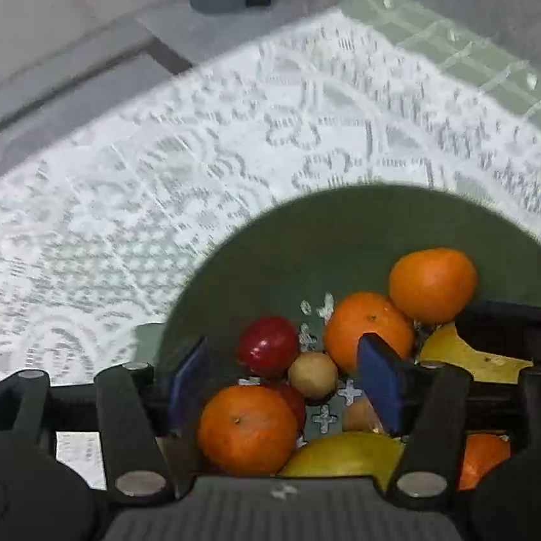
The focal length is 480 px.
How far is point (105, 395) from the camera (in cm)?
8.9
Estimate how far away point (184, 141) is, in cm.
38.3
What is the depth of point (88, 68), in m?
1.212
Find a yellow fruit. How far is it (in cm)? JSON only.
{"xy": [357, 452], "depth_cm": 18.2}
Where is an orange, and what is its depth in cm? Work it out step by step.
Pixel: (364, 313)
Endpoints: (323, 340), (406, 318)
Size in the image = sqrt((406 - 323)**2 + (340 - 318)**2) = 86 px
True size ~ 4.4 cm
Distance = focal length * true size / size in the image = 480 * 4.4 / 86 = 24.6 cm
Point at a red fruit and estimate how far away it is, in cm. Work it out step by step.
Pixel: (267, 348)
Endpoints: (250, 368), (288, 322)
Size in the image = sqrt((288 - 250)**2 + (368 - 322)**2) = 60 px
True size ~ 3.1 cm
Distance = focal length * true size / size in the image = 480 * 3.1 / 60 = 24.8 cm
